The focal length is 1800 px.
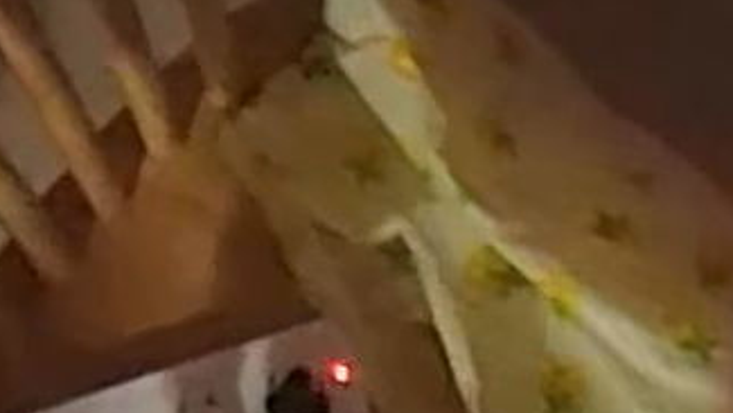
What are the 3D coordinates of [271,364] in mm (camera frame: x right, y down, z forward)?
(-42, 70, 802)

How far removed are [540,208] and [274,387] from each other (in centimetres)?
14.3

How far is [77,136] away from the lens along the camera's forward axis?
2.639 ft

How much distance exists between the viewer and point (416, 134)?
2.623 feet

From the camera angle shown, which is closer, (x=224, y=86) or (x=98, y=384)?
(x=98, y=384)

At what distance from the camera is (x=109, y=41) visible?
2.641 feet

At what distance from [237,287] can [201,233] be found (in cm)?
3.1

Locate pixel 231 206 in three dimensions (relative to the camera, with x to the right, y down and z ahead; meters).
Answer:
(-0.065, 0.000, 0.864)

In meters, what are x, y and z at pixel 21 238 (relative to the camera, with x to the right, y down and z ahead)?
(-0.156, 0.014, 0.823)

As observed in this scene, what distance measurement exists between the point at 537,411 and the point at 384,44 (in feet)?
0.611

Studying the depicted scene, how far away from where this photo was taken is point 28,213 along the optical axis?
0.820 m

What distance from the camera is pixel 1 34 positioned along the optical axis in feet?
2.461

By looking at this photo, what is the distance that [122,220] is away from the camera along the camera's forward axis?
881mm

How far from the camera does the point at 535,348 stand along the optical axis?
2.761ft

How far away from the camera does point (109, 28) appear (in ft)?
2.630

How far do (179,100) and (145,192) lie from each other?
1.96 inches

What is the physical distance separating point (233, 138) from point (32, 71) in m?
0.116

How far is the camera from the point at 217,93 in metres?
0.886

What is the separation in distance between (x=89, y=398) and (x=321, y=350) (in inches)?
4.07

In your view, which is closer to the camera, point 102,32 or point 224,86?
point 102,32
